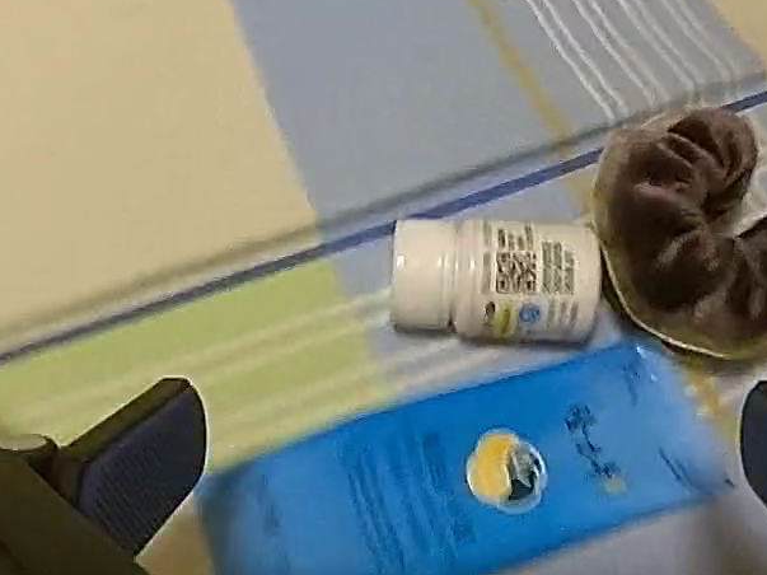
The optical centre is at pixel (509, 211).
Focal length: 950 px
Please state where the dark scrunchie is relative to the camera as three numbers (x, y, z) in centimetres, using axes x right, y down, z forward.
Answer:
[5.2, 1.6, 21.2]
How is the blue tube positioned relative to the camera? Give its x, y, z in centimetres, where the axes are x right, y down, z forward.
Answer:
[-0.3, 7.1, 19.6]
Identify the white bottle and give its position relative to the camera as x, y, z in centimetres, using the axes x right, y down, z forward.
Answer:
[0.4, 2.6, 21.2]
